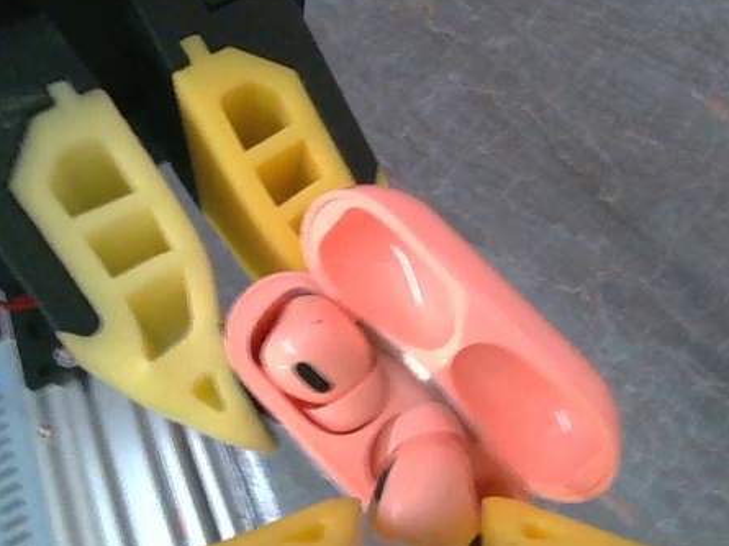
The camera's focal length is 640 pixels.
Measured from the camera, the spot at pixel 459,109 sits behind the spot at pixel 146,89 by 33 cm.
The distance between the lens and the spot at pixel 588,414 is 9 cm.
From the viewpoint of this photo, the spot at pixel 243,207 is 12 cm away.
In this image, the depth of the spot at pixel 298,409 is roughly 10 cm.
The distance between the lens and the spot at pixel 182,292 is 11 cm.
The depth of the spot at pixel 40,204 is 10 cm.
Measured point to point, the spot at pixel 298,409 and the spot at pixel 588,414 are 4 cm apart.
